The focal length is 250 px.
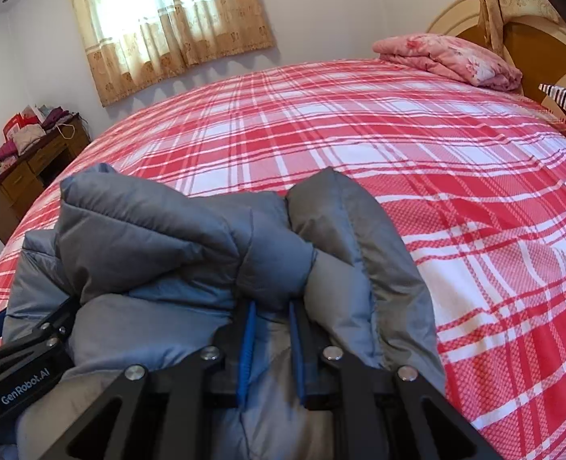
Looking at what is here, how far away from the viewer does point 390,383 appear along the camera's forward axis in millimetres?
63

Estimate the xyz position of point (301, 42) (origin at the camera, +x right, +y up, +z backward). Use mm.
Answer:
(182, 1554, -1600)

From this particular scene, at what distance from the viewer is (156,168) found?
1.073 ft

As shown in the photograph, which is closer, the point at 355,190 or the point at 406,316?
the point at 406,316

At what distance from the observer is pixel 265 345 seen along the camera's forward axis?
0.333ft

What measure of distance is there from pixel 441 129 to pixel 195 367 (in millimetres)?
386

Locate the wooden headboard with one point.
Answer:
(535,47)

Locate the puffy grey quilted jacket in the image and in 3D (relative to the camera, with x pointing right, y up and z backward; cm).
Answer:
(181,252), at (-4.3, -0.9, -9.7)

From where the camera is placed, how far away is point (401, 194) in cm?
18.8

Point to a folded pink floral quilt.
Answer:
(447, 61)

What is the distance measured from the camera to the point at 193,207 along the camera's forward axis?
10.3 centimetres

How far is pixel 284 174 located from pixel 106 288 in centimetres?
18.7

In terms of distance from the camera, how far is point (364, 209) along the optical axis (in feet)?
0.42

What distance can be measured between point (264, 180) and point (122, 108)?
7.613 feet

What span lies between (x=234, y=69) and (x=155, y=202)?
211.4 centimetres

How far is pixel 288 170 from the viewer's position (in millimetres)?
243

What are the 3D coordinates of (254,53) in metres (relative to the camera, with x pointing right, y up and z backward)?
(-0.208, 1.457, -1.634)

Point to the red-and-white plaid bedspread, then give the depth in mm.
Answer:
(418, 163), 217 mm

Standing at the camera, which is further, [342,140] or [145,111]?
[145,111]

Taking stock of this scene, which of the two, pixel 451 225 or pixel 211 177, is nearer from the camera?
pixel 451 225

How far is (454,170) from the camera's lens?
0.667ft
